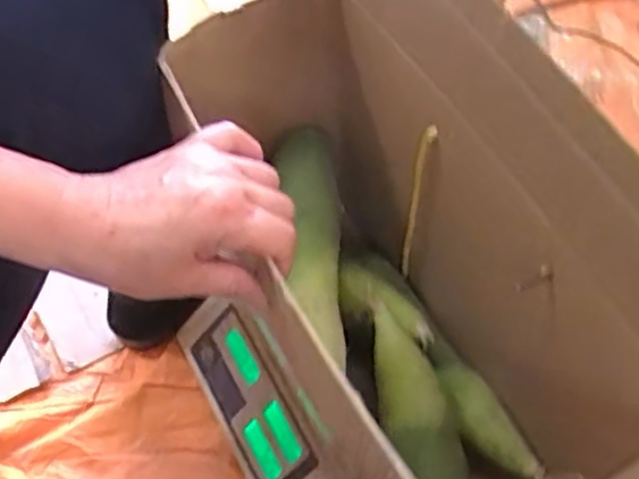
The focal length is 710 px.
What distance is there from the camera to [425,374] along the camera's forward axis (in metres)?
0.513

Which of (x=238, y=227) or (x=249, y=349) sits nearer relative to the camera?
(x=238, y=227)

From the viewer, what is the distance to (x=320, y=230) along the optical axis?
0.540m

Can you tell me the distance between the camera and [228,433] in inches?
27.47

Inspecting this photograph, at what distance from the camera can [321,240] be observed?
53.7 cm

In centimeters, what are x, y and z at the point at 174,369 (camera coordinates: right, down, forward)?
(-14.6, 13.3, 73.6)

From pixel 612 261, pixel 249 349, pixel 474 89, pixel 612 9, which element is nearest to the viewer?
pixel 612 261

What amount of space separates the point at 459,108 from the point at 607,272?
0.448 feet

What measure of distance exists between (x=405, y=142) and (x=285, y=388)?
10.28 inches

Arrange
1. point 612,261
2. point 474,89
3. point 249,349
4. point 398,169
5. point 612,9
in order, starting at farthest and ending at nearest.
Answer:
point 612,9 > point 249,349 > point 398,169 > point 474,89 > point 612,261

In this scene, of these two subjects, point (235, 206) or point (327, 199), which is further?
point (327, 199)

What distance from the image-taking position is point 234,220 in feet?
1.173

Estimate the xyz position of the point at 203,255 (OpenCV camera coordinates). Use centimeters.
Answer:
(-5.8, 0.9, 36.6)

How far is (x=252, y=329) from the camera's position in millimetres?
677

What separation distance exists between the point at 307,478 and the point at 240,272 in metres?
0.316

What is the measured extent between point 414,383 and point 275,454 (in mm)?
196

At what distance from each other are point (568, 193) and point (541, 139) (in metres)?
0.031

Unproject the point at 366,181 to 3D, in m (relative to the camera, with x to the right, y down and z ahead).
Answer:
(0.040, -0.049, 0.604)

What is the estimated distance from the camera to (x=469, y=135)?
425 millimetres

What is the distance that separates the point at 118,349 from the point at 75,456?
0.390 ft

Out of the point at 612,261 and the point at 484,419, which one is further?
the point at 484,419

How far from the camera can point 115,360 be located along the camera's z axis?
74.9cm

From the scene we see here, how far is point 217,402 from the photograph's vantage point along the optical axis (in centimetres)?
70.4
